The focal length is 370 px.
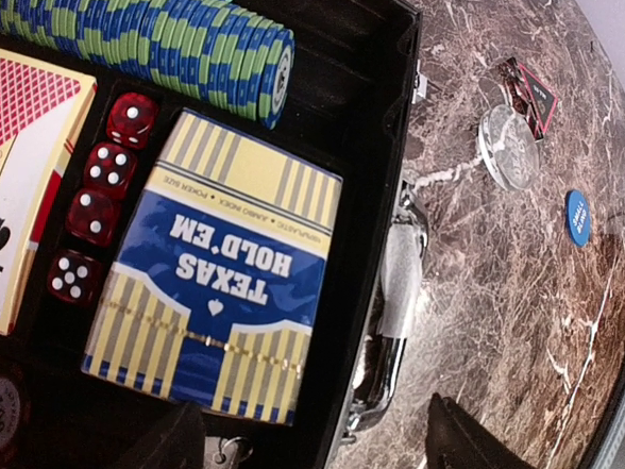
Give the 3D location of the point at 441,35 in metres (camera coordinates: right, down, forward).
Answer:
(0.088, -0.134, 0.211)

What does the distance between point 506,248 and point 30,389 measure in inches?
10.16

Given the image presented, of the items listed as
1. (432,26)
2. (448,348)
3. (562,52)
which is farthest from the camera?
(562,52)

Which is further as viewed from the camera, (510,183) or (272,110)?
(510,183)

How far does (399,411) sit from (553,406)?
17.4cm

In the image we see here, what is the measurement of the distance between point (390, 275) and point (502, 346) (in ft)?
0.359

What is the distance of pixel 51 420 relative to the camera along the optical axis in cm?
9.7

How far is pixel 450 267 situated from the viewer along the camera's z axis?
190 millimetres

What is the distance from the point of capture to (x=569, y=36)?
0.324 m

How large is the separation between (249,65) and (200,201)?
4.7 centimetres

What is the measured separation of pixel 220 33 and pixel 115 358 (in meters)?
0.103

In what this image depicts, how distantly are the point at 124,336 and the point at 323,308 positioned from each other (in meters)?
0.069

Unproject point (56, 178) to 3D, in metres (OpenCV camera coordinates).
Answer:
(-0.085, -0.018, 0.100)

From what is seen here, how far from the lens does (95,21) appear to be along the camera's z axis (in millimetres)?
90

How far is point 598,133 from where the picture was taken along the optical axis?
316 millimetres

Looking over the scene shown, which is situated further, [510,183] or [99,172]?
[510,183]

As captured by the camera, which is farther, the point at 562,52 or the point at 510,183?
the point at 562,52

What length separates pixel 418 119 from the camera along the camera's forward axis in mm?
191

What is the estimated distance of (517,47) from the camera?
255 millimetres

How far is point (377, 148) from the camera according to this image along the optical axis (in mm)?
137

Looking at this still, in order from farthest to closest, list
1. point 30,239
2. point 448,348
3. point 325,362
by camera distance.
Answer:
point 448,348, point 325,362, point 30,239

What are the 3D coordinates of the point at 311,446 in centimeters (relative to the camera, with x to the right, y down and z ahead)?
(0.0, 7.4, 11.4)

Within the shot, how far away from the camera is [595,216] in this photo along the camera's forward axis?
28.5cm
